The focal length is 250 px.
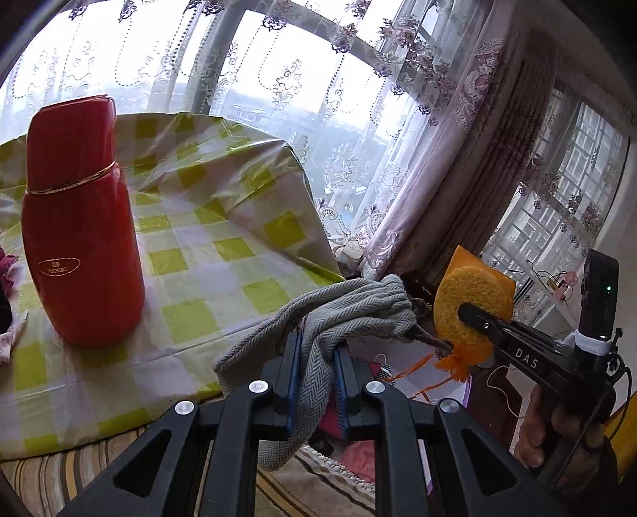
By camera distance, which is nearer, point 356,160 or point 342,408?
point 342,408

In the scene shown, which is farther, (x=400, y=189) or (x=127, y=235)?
(x=400, y=189)

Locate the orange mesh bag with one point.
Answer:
(474, 293)

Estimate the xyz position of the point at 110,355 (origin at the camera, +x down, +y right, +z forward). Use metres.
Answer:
(0.084, -0.209, 0.178)

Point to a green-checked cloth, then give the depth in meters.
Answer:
(223,247), 0.378 meters

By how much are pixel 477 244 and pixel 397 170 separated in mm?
809

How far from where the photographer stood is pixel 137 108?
15.62 inches

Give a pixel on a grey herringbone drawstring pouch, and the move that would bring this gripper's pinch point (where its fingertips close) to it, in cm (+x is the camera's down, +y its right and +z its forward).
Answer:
[358, 306], offset (-2.0, 2.1, -1.5)

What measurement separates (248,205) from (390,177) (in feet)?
3.080

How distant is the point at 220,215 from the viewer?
437 millimetres

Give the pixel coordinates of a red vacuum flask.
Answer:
(79, 223)

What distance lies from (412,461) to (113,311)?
25.2 centimetres

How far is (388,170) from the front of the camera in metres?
1.071

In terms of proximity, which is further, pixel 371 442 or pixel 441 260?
pixel 441 260

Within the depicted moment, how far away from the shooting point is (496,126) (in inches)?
39.98

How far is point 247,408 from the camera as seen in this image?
0.064 metres

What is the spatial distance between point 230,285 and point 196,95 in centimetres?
59.0

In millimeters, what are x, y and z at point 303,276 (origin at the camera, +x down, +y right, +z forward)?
(3, -17, 391)

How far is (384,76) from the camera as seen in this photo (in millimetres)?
649

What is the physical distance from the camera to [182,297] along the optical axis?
27.5 centimetres

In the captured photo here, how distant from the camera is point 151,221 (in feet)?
1.189
